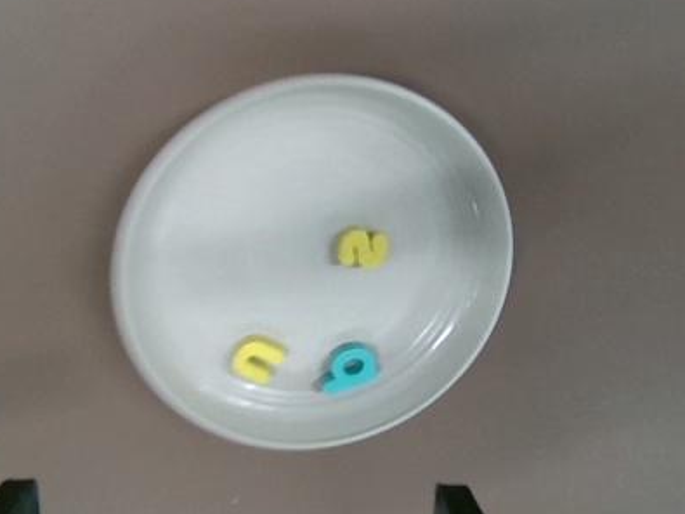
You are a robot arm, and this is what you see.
point-to-point distance point (328, 21)–point (632, 264) (mm) = 225
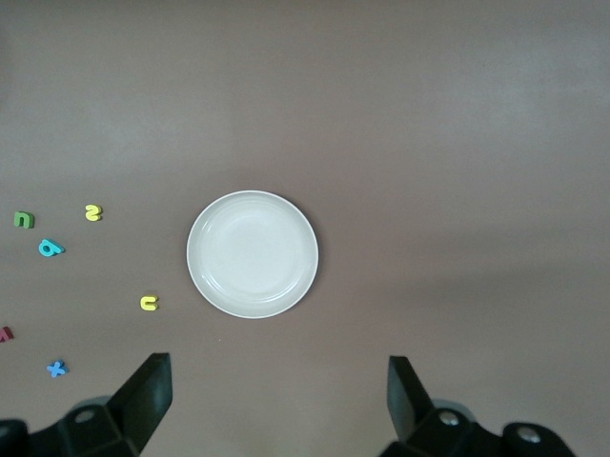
point-to-point distance point (160, 371)–point (433, 177) (mm) = 507
